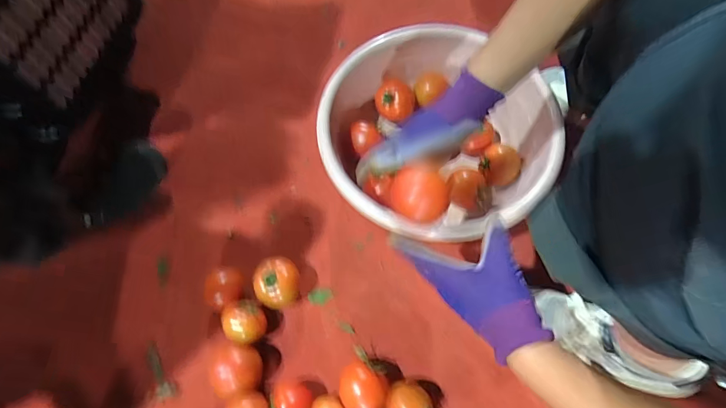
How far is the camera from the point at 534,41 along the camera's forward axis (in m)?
0.36

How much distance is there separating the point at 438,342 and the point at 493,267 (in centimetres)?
28.1

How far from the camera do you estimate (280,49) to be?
944 mm

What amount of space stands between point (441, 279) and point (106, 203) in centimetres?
61.5

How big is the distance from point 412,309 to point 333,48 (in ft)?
2.48

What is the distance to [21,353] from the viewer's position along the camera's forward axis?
0.59 m

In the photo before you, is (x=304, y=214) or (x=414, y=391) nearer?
(x=414, y=391)

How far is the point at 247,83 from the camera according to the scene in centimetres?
76.2

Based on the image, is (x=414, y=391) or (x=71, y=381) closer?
(x=414, y=391)

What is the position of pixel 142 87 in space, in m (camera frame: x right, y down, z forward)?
(-0.445, -0.235, 0.751)

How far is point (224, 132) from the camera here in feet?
2.38

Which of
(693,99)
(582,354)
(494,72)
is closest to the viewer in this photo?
(693,99)

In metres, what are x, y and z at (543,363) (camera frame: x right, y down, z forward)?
(0.150, 0.133, 0.309)

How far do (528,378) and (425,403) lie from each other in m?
0.25

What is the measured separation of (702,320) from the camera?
0.24 m

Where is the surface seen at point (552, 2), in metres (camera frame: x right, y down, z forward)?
(0.172, -0.183, 0.338)

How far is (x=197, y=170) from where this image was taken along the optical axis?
2.241ft

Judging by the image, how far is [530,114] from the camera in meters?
0.73

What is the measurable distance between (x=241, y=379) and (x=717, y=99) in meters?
0.57

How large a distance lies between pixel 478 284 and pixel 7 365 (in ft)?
2.41

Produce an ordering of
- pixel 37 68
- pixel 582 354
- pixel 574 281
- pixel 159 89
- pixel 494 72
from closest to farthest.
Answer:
1. pixel 574 281
2. pixel 494 72
3. pixel 582 354
4. pixel 37 68
5. pixel 159 89

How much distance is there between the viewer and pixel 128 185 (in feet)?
2.17
